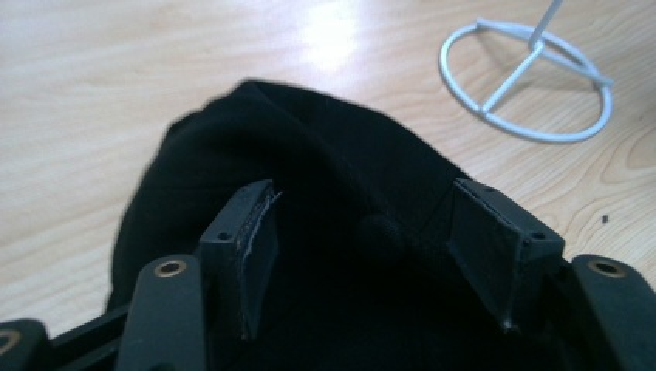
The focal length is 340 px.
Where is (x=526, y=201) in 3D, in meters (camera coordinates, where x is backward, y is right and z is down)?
(-0.207, 0.123, 0.010)

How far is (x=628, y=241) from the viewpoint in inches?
7.78

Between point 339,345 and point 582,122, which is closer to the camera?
point 339,345

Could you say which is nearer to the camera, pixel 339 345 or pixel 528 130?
pixel 339 345

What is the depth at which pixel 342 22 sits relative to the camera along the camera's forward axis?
11.46 inches

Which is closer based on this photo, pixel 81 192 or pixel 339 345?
pixel 339 345

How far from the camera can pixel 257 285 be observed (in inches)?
3.26

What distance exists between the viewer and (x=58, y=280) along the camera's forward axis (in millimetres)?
159

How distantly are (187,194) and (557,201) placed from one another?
0.214 m

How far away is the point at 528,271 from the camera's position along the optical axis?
0.229 feet

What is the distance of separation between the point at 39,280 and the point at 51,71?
154mm

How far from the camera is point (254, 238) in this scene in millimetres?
83

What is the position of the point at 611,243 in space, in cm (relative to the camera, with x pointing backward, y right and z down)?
(-19.6, 16.7, 3.4)

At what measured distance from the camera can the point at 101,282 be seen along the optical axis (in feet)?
0.526

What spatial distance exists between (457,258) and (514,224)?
0.095 feet

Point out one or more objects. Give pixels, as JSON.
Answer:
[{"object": "cap", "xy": [325, 203]}]

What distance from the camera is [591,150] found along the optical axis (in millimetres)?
235

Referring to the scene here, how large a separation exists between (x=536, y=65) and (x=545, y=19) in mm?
60
